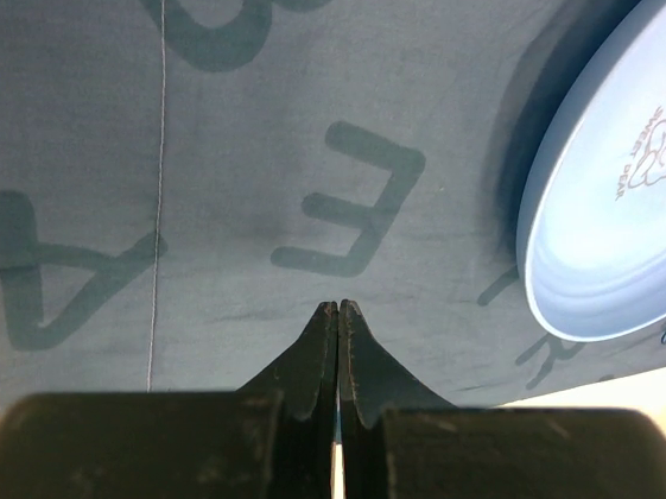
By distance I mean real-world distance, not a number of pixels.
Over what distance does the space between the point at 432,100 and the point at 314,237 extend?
0.205 feet

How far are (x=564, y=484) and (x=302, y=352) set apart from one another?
7.6 cm

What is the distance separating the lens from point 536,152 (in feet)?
0.615

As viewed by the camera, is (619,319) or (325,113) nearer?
(325,113)

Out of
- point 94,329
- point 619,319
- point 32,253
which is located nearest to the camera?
point 32,253

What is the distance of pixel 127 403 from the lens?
3.4cm

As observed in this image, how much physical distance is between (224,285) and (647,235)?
0.757 ft

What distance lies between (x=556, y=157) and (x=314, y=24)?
93mm

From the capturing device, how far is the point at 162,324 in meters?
0.166

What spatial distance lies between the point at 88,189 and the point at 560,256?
0.691 ft

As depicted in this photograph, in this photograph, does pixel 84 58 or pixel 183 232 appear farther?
pixel 183 232

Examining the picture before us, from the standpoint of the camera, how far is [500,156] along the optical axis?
18.1 centimetres

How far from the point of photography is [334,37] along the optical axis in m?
0.132

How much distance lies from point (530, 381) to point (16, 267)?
289 mm

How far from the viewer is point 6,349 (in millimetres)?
148

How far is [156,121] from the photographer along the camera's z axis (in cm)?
12.7

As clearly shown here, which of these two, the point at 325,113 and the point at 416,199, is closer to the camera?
the point at 325,113

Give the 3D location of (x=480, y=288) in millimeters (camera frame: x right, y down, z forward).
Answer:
(72, 19, 226)

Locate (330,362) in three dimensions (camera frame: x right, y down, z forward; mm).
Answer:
(-1, 23, 95)

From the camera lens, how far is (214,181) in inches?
5.63

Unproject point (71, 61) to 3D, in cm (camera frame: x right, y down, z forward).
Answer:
(-6.3, -4.6, 11.2)

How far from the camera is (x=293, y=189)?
6.11 inches

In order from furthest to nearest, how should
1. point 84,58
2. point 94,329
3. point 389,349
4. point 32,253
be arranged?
point 389,349 → point 94,329 → point 32,253 → point 84,58
